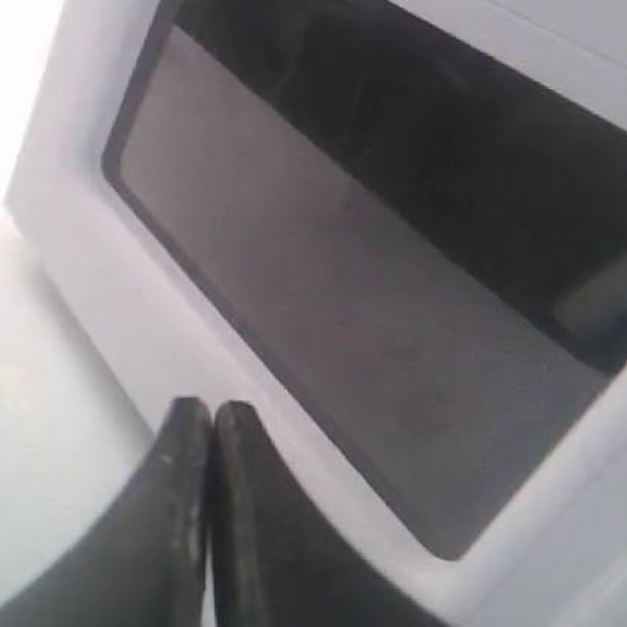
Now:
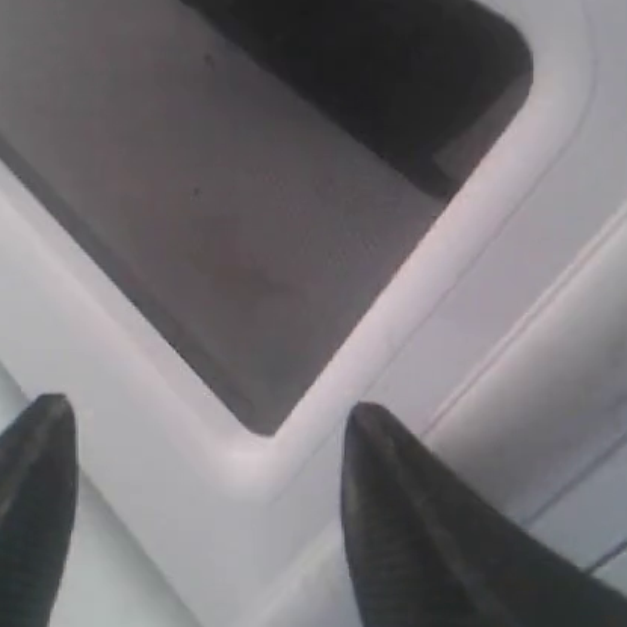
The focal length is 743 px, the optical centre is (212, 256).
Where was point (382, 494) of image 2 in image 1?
on the gripper
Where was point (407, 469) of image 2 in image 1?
on the gripper
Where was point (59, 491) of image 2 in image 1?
on the gripper
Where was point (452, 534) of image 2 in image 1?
on the gripper
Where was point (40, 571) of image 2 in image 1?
on the gripper
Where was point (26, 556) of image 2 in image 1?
on the gripper
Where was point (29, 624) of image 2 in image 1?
on the gripper
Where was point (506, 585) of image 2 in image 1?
on the gripper
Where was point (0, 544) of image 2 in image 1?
on the gripper
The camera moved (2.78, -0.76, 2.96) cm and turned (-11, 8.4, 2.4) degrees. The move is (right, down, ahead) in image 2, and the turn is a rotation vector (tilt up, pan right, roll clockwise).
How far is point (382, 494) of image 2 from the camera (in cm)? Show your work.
Match in image 1: it moves with the camera, so can't triangulate
Depth by eye ≈ 10.0 cm
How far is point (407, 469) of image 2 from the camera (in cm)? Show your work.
Match in image 1: it moves with the camera, so can't triangulate
Depth by eye ≈ 9.6 cm
